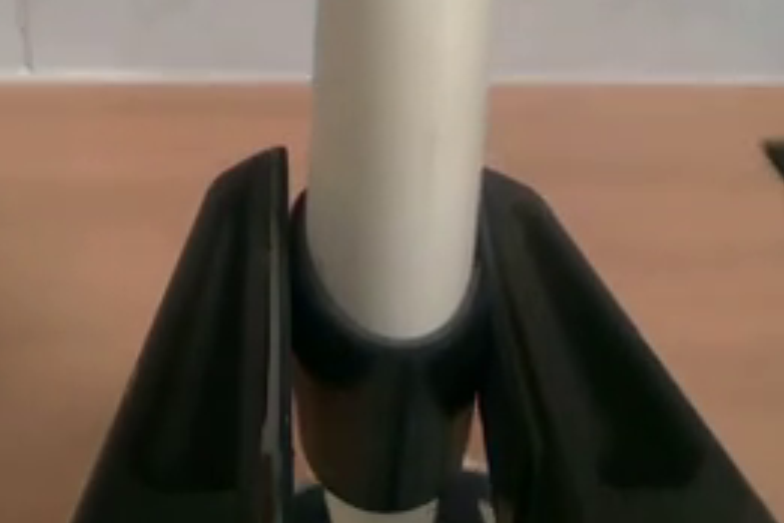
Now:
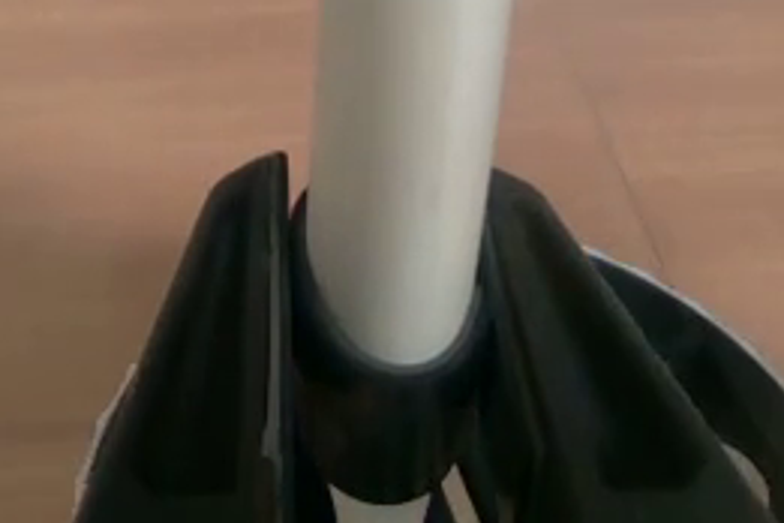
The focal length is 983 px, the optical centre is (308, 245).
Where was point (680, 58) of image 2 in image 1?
[633, 227]
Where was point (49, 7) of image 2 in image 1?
[59, 155]
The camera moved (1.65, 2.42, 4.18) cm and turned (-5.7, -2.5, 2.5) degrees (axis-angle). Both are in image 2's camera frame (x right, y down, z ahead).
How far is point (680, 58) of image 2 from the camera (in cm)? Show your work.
In image 1: (633, 227)
Lens distortion: small
Without the rotation = (633, 227) rotated by (5.7, 2.5, -2.5) degrees = (681, 112)
Parallax in y = 112 - 58 = 54 px
Pixels from centre = 112 - 245 = -133 px
Depth = (focal length * move down - pixels from centre * move ahead) / parallax = (983 * 2.42 - (-133) * 4.18) / 54 = (2378.86 - (-555.94)) / 54 = 2934.8 / 54 = 54.3 cm
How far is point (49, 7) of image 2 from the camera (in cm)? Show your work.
In image 1: (59, 155)
Lens distortion: small
Without the rotation = (59, 155) rotated by (5.7, 2.5, -2.5) degrees = (95, 67)
Parallax in y = 67 - 7 = 60 px
Pixels from centre = 67 - 245 = -178 px
Depth = (focal length * move down - pixels from centre * move ahead) / parallax = (983 * 2.42 - (-178) * 4.18) / 60 = (2378.86 - (-744.04)) / 60 = 3122.9 / 60 = 52.0 cm
